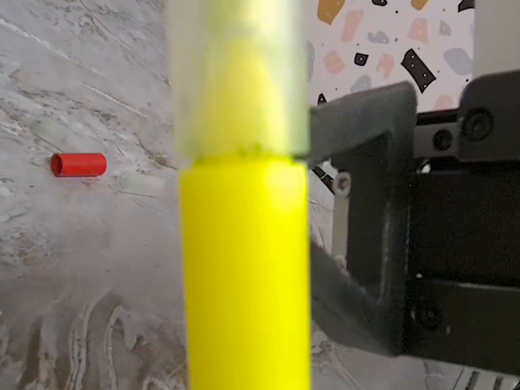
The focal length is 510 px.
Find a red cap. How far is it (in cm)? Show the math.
Position in the image: (80, 164)
Edges: (51, 165), (107, 165)
Apparent size = 107 - 51 = 56 px
True size ~ 3.9 cm
Depth = focal length * true size / apparent size = 510 * 3.9 / 56 = 35.5 cm
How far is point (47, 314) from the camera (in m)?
0.289
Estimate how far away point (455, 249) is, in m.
0.135
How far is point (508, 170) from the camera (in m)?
0.126
